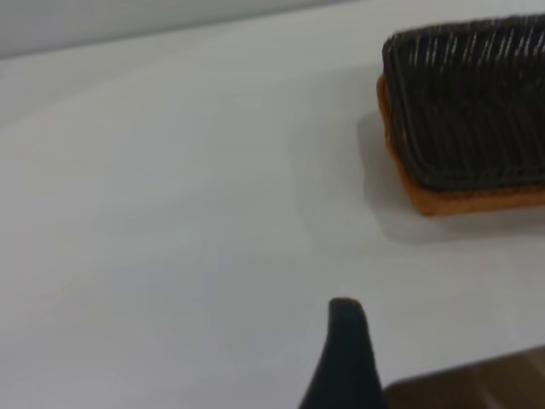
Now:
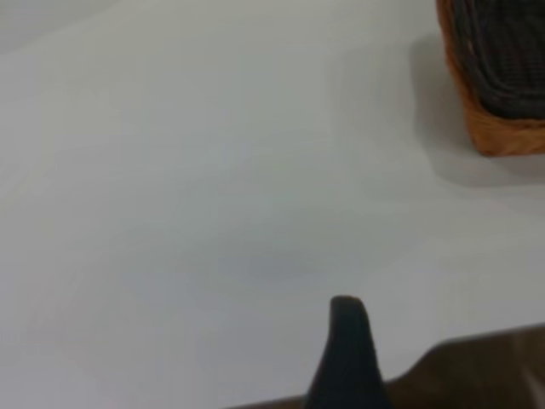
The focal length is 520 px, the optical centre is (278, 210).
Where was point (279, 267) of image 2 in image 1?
[248, 322]
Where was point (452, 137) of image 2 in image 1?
[395, 199]
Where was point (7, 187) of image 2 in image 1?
out of view
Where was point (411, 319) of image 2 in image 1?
hidden
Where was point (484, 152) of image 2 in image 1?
[421, 212]
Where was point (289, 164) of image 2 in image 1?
[254, 225]
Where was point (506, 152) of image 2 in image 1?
[439, 213]
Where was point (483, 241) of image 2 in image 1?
[422, 292]
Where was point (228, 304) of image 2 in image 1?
[203, 358]
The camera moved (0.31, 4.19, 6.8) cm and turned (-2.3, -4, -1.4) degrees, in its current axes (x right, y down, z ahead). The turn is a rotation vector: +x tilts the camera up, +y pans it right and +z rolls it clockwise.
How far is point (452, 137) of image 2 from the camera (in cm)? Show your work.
In image 1: (395, 199)
Lens distortion: small
With the camera's turn undone = (395, 199) rotated by (2.3, 4, 1.4) degrees = (435, 181)
Shift in y = 181 - 137 = 44 px
Pixels from centre = 181 - 210 = -29 px
Depth = (focal length · move down - pixels from centre · move ahead) / shift = (520 · 4.19 - (-29) · 6.8) / 44 = (2178.8 - (-197.2)) / 44 = 2376 / 44 = 54.0 cm
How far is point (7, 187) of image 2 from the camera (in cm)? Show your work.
In image 1: out of view, so can't triangulate
Depth by eye ≈ 55.1 cm
